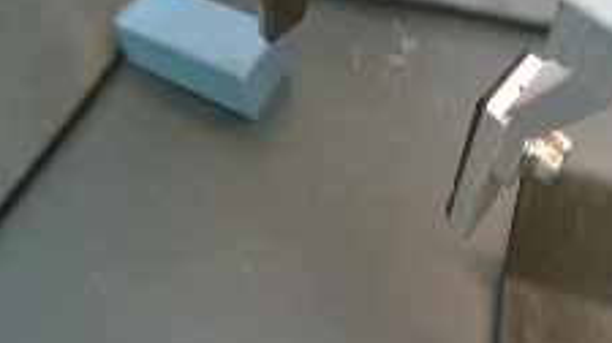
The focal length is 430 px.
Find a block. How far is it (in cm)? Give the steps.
Position in the image: (218, 53)
Edges: (123, 9), (279, 80)
Apparent span = √((279 - 123)² + (80 - 9)²) = 171 px
True span ≈ 10.7 cm
Depth = focal length × true span / apparent span = 430 × 10.7 / 171 = 26.9 cm
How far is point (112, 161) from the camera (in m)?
0.242
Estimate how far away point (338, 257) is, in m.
0.206
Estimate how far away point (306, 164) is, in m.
0.236
